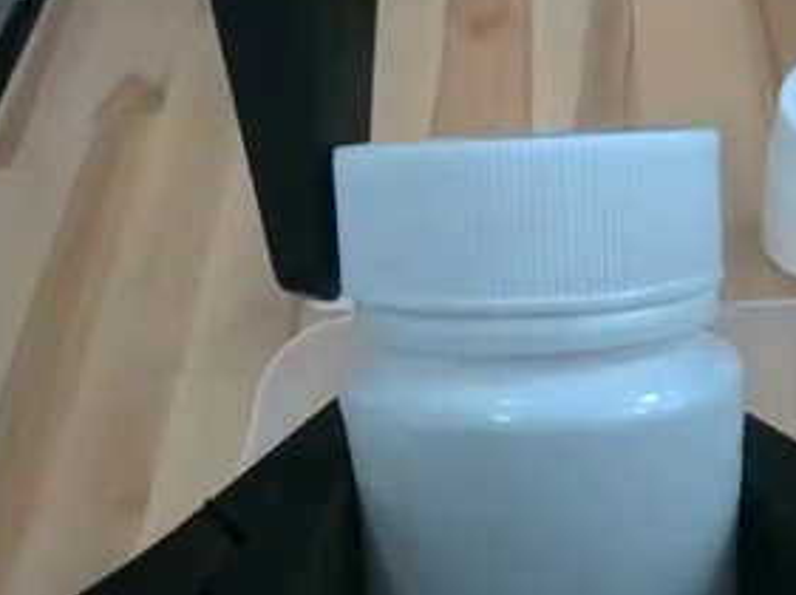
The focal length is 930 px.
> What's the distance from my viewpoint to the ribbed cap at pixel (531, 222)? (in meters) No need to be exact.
The ribbed cap at pixel (531, 222) sits about 0.07 m away.
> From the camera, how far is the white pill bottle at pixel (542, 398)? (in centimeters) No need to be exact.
Somewhere near 7 cm.
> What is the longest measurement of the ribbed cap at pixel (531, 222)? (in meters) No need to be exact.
0.03 m or so.
